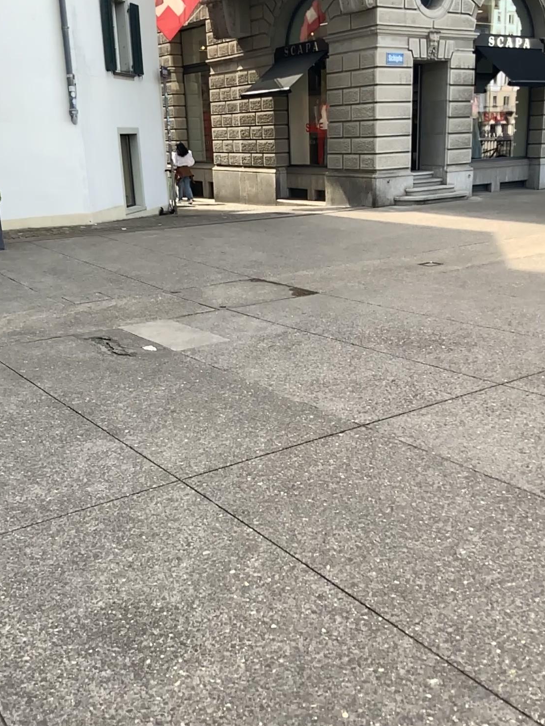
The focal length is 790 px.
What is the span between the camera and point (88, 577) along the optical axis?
279 centimetres

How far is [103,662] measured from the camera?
7.64ft

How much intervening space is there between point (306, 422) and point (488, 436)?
3.11 ft

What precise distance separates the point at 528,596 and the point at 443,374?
8.03ft

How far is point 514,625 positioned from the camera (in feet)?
7.90

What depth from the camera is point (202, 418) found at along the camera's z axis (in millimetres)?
4324

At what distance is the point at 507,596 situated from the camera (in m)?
2.56

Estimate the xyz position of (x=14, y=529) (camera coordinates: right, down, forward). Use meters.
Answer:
(-1.03, 0.67, 3.18)

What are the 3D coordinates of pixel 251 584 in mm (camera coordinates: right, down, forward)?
(-73, 766, 2709)

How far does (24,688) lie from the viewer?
7.33 feet

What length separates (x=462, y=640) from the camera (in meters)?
2.36

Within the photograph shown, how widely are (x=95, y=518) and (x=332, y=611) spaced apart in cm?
117

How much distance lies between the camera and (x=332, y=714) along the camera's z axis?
81.7 inches

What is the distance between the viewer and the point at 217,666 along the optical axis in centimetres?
229

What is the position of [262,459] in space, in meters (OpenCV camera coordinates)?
(-0.05, 0.46, 3.77)
